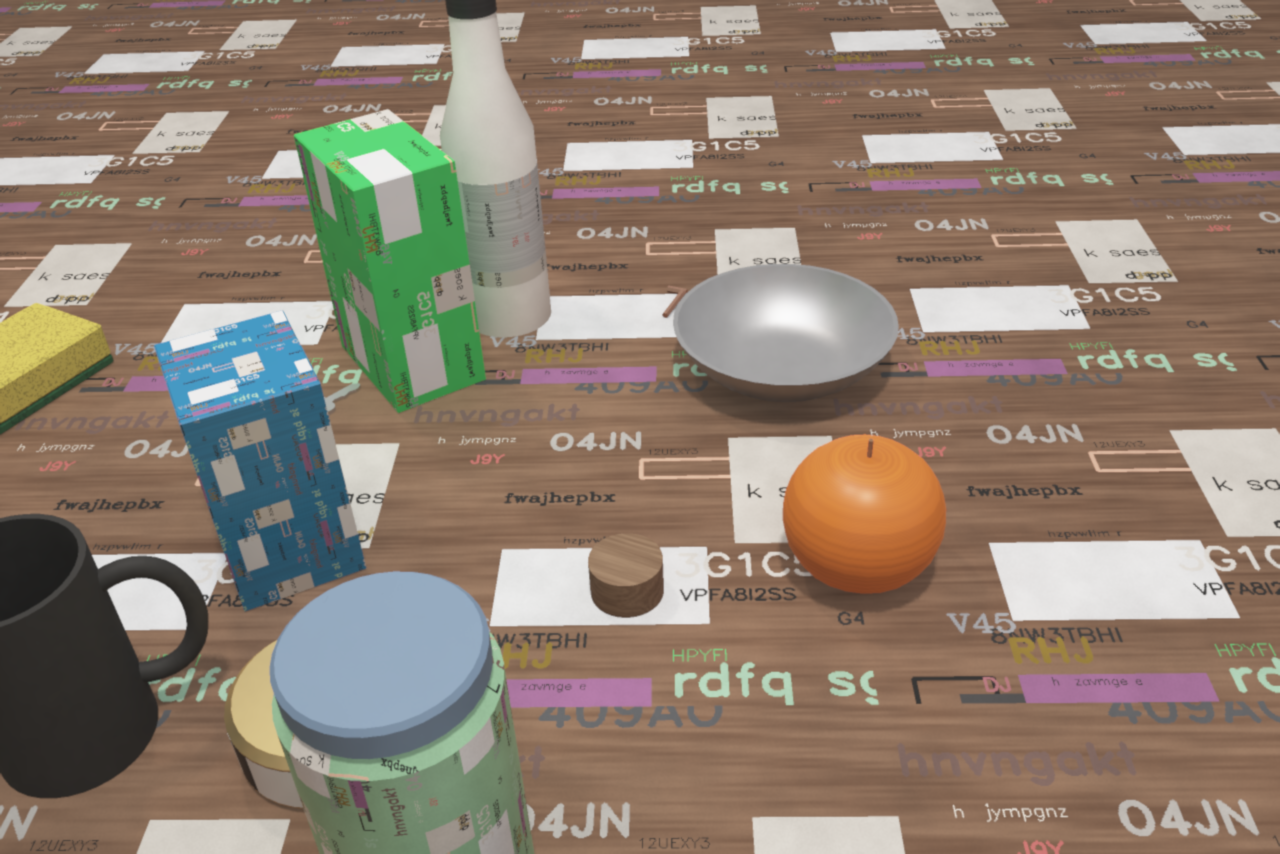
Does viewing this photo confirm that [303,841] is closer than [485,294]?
Yes

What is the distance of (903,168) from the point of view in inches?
39.31

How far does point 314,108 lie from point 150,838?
0.811 meters

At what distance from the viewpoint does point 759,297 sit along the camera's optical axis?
0.804m

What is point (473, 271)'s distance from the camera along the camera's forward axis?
788 mm

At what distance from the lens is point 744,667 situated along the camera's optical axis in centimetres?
57.4

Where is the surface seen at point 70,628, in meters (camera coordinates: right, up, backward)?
(-0.236, -0.084, -0.489)

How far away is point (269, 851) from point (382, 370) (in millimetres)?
322

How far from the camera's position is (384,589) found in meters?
0.423

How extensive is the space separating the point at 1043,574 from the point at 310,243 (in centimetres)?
60.9

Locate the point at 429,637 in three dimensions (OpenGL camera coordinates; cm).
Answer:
(-7.2, -7.2, -40.4)

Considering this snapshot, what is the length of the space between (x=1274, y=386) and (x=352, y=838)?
2.033 ft

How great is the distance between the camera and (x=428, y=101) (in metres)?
1.153

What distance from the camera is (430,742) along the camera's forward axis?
385 millimetres

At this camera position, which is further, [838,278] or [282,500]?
[838,278]

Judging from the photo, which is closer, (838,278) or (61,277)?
(838,278)

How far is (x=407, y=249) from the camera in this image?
69.2cm
